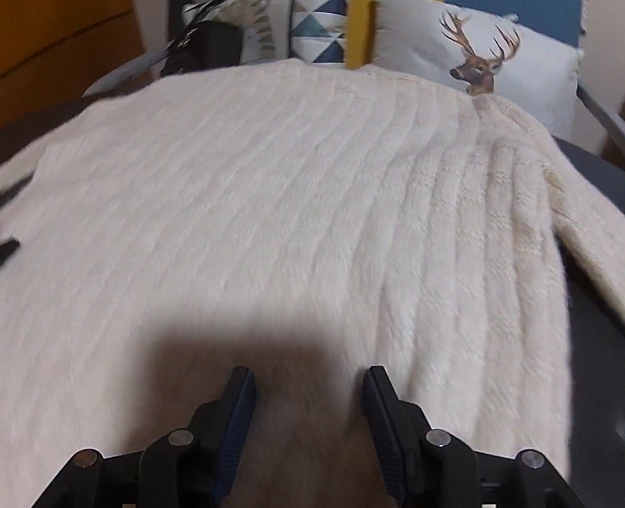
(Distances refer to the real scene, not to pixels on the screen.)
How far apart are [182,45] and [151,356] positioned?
0.993 meters

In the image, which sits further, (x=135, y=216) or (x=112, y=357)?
(x=135, y=216)

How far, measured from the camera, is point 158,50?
2.619 ft

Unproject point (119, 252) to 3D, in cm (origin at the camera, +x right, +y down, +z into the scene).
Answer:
(-11.4, -0.3, 17.3)

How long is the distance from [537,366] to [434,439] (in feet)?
0.240

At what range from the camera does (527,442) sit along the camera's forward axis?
0.095 metres

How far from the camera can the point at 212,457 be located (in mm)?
73

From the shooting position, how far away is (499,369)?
114mm

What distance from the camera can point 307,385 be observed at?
0.122 meters

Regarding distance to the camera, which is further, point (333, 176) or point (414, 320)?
point (333, 176)

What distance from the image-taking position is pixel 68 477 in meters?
0.055

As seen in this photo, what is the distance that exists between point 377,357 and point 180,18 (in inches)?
51.16

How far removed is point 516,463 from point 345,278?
4.07 inches

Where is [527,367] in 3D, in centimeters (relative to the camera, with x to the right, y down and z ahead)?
(9.2, 4.5, 11.3)

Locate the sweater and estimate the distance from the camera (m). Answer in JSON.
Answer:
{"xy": [261, 208], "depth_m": 0.186}

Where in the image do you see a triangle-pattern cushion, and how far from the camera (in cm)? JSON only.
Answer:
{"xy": [320, 25], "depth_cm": 70.8}

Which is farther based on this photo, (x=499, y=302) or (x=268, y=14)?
(x=268, y=14)

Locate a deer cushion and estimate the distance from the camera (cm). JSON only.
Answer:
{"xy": [475, 53], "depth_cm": 60.5}

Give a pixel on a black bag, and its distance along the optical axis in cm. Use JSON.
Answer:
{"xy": [207, 47], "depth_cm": 72.4}

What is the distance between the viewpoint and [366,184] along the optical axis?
0.629 ft

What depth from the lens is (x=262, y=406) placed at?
0.387ft
